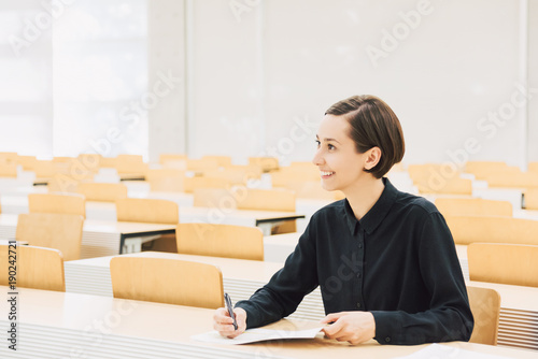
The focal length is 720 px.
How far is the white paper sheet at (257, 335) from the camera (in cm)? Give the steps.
Endpoints: (194, 339), (320, 332)
True span ≈ 31.0 cm
Apparent span = sqrt((320 - 194)^2 + (339 - 332)^2) = 126 px
Depth = focal length * true span / apparent span = 720 * 31.0 / 126 = 177.1 cm
